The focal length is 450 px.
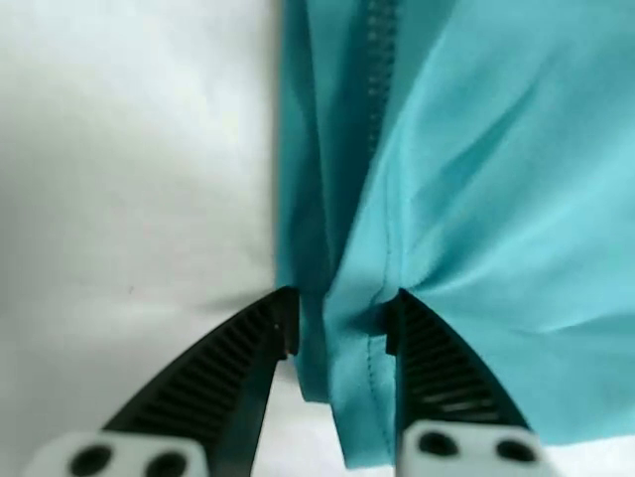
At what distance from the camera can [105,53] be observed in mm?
87

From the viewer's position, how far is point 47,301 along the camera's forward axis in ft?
0.372

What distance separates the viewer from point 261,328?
11.1 cm

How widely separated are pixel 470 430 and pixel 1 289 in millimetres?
110

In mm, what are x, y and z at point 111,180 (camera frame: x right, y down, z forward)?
(-45, -13, 99)

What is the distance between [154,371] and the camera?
0.128 m

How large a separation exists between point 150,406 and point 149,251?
38 millimetres

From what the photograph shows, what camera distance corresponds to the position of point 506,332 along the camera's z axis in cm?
15.2

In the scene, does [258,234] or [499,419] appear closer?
[499,419]

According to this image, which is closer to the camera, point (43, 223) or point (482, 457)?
point (482, 457)

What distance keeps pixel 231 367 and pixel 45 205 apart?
2.16 inches

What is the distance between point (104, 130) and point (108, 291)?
42 millimetres

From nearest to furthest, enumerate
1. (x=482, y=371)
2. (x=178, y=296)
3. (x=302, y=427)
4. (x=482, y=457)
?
(x=482, y=457) < (x=482, y=371) < (x=178, y=296) < (x=302, y=427)

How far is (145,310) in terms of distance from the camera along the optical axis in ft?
0.384

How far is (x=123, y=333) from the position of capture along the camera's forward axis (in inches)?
4.74

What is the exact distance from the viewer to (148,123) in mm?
94

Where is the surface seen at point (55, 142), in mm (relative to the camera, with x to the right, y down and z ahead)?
(-54, -20, 93)
